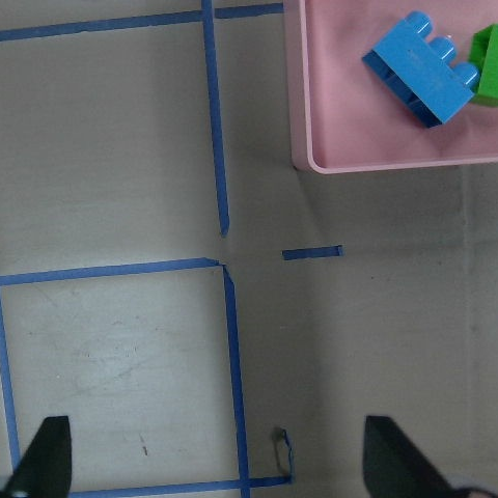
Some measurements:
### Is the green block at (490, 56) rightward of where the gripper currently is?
Yep.

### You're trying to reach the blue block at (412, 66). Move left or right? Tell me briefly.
Easy: right.

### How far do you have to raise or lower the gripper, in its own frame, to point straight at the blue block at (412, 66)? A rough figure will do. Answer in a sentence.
It's 19 centimeters up in the gripper's frame.

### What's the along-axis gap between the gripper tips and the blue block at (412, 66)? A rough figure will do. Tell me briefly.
Approximately 29 centimeters.

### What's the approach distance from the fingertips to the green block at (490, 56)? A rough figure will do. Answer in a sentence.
I'd say 29 centimeters.

